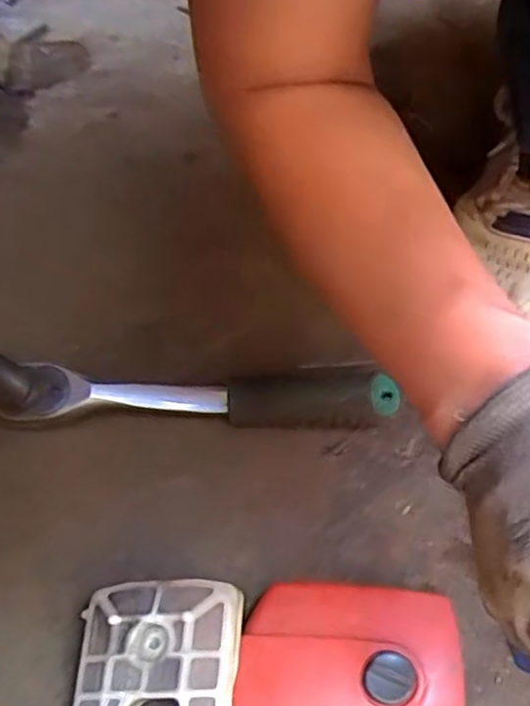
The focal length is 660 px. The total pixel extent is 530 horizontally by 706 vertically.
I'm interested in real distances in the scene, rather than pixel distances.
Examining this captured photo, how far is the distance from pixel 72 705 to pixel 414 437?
0.815ft

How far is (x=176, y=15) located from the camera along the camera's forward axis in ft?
2.30

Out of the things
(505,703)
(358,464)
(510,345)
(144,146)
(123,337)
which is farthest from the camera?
(144,146)

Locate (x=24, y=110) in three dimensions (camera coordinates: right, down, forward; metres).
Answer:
(-0.177, -0.177, 0.632)

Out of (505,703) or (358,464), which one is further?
(358,464)

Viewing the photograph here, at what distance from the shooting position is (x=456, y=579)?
1.160 feet

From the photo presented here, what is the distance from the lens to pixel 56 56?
2.158ft

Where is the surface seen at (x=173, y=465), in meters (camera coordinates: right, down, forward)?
(-0.054, 0.075, 0.431)

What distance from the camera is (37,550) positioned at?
16.01 inches

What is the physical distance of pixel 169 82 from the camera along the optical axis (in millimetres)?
659

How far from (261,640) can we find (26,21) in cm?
55.8

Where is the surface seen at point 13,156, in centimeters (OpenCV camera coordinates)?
(-18.2, -13.7, 60.8)

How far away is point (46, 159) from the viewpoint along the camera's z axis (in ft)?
2.01

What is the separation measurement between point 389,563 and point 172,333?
23.3 cm

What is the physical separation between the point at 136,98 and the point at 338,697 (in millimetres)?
523

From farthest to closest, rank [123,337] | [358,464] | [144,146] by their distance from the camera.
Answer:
1. [144,146]
2. [123,337]
3. [358,464]

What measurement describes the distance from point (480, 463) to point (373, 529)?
6.99 inches

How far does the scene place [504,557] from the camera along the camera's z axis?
0.19 m

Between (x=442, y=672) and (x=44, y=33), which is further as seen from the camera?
(x=44, y=33)

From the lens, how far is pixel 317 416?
42.6 centimetres

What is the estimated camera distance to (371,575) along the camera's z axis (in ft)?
1.20

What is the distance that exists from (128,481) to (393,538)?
0.552 feet

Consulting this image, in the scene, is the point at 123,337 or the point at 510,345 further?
the point at 123,337
